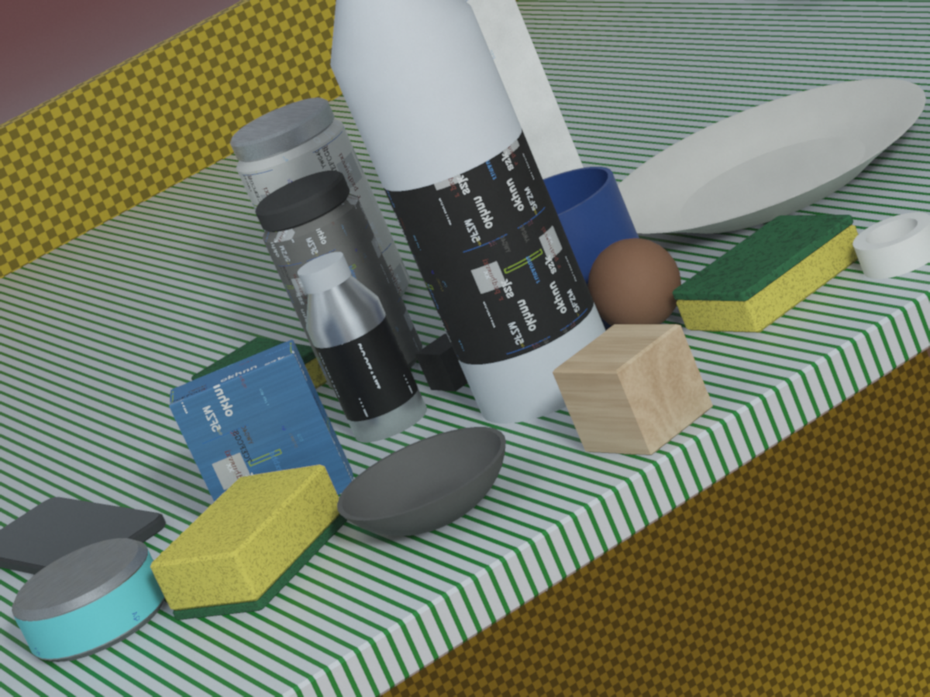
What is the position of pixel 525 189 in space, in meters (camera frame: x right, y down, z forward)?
(0.035, -0.092, 1.606)

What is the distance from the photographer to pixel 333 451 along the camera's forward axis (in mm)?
1640

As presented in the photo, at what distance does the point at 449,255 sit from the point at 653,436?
6.95 inches

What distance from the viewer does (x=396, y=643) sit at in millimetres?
1444

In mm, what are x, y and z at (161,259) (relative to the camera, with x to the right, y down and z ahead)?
(-252, -74, 2317)

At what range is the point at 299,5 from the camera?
2578mm

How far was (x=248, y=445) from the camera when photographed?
1.635 m

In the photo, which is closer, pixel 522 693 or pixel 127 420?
pixel 127 420

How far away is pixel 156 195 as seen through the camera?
2534 mm

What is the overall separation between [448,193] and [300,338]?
0.396 metres

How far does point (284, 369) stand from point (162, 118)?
0.949 meters

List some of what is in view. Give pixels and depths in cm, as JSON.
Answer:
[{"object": "ball", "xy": [634, 283], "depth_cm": 166.6}]

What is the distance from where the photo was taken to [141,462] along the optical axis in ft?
6.069

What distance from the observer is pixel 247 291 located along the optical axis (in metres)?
2.125

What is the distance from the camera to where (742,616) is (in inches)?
113.57

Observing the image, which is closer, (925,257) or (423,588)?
(423,588)

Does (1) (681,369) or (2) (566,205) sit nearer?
(1) (681,369)

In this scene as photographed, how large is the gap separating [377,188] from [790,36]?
352 millimetres
